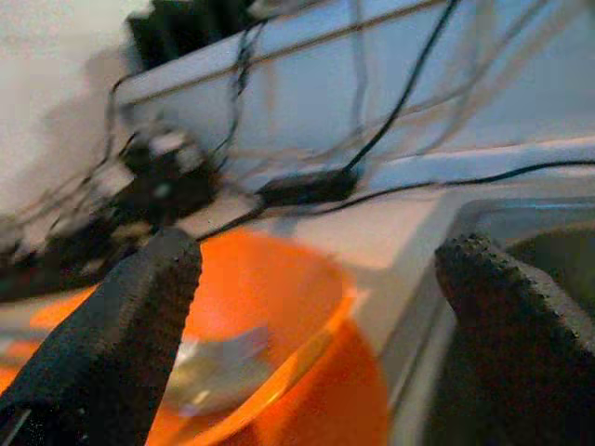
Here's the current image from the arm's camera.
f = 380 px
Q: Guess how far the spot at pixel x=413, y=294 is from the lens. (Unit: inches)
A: In this image, the depth of the spot at pixel x=413, y=294 is roughly 10.6 inches.
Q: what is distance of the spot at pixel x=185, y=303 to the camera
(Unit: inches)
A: The z-distance from the camera to the spot at pixel x=185, y=303 is 3.4 inches.
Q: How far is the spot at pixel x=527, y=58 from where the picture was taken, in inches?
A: From the lens, the spot at pixel x=527, y=58 is about 13.5 inches away.
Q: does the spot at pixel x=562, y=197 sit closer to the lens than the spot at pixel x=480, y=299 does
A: no
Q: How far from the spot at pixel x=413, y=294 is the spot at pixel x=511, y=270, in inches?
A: distance from the spot at pixel x=511, y=270 to the spot at pixel x=413, y=294 is roughly 8.1 inches
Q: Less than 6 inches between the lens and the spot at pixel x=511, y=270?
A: yes
